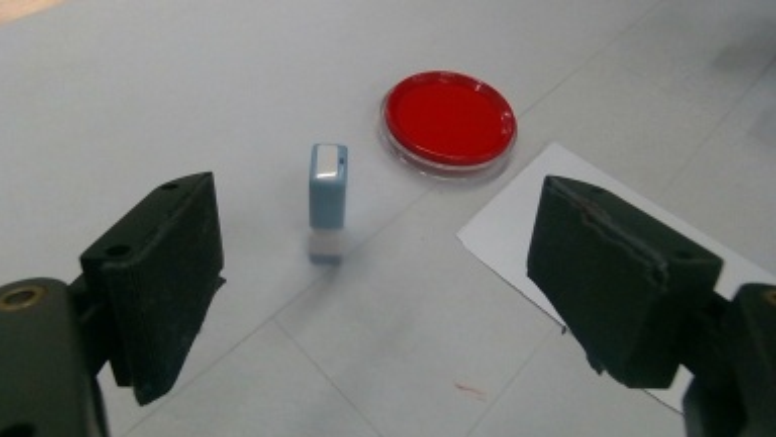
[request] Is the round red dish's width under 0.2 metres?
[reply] yes
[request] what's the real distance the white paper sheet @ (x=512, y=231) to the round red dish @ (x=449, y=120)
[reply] 0.075 metres
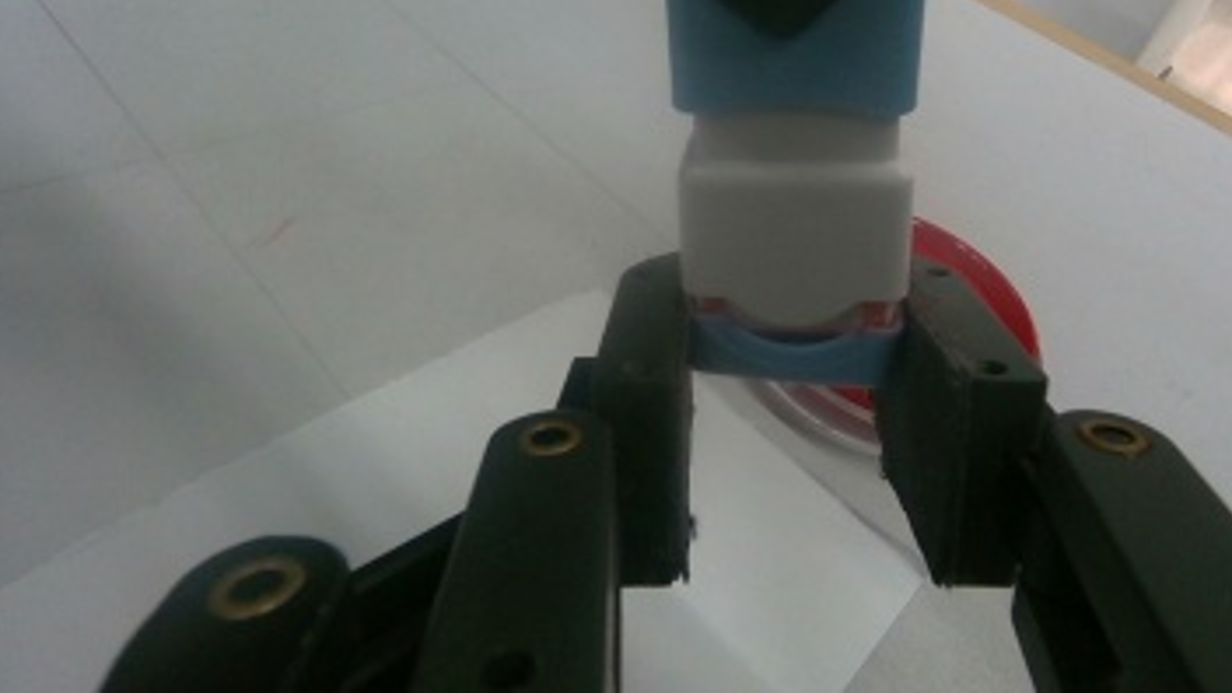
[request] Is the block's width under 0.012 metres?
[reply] no
